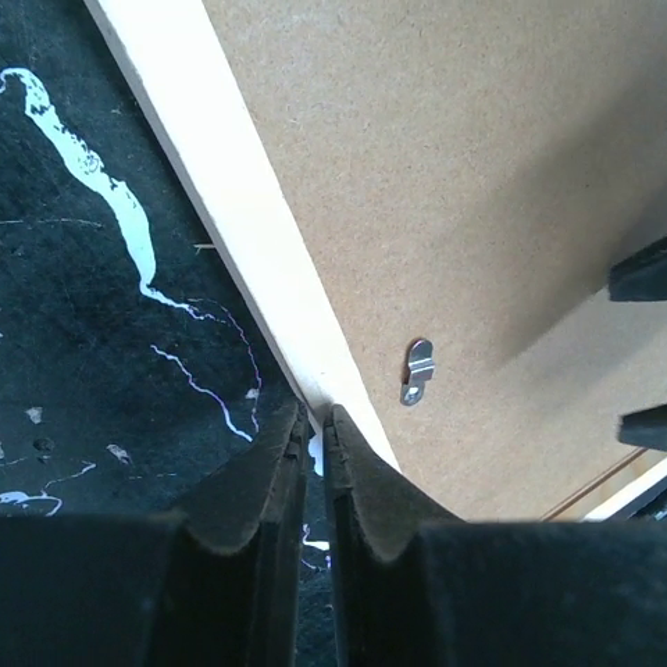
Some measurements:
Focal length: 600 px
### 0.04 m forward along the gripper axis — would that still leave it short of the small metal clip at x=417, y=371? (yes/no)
no

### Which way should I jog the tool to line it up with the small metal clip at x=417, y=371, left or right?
right

